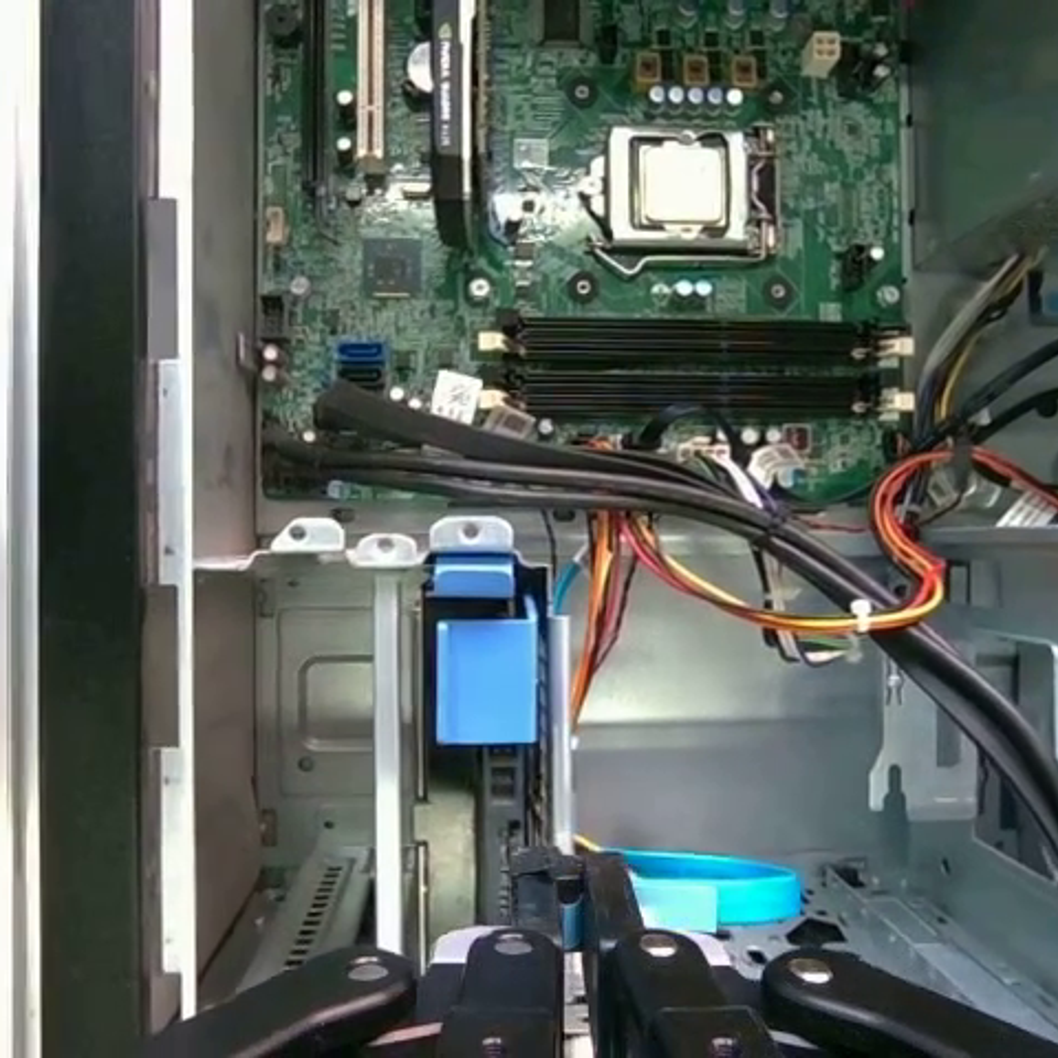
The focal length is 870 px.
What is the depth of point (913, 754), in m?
0.29
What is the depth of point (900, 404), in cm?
31.6
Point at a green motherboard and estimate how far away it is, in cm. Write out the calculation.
Position in the image: (602, 104)
Edge pixels: (261, 249), (900, 249)
Size in the image = 900 - 261 = 639 px
True size ≈ 24.5 cm
Depth = focal length × true size / size in the image = 870 × 24.5 / 639 = 33.4 cm
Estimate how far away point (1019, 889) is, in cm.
27.0
